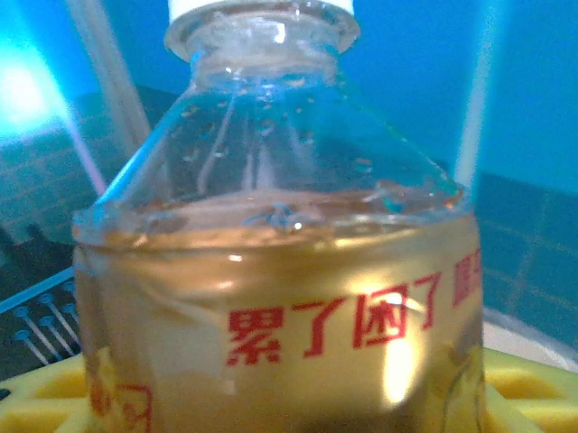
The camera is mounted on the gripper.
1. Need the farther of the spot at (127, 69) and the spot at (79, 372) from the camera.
the spot at (127, 69)
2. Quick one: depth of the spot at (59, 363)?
0.074 meters
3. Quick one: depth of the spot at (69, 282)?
0.586 meters
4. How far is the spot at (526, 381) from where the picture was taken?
0.077 meters
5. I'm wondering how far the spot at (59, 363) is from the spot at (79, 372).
0.006 meters
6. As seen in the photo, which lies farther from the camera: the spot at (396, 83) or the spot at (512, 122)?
the spot at (396, 83)
